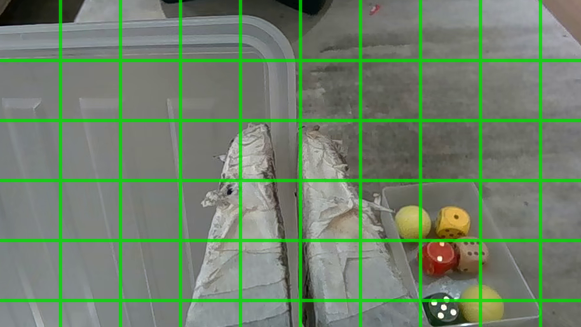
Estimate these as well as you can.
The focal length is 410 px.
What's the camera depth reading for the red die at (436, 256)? 75.3 cm or so.
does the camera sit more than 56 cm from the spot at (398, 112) Yes
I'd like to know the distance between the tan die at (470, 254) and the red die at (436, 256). Roughly 6.1 cm.
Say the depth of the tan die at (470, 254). The tan die at (470, 254) sits about 76.0 cm away.
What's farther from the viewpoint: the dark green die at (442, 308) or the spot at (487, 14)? The farther one is the spot at (487, 14).
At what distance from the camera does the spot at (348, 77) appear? Its depth is about 114.7 cm.
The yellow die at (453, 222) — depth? Estimated at 79.5 cm.
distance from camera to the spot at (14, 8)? That's 138.3 cm.
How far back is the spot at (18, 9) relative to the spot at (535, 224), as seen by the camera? Looks like 51.0 cm.
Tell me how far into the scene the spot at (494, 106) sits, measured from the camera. Roughly 108.1 cm.
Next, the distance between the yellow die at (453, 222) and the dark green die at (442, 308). That's roughly 16.9 cm.
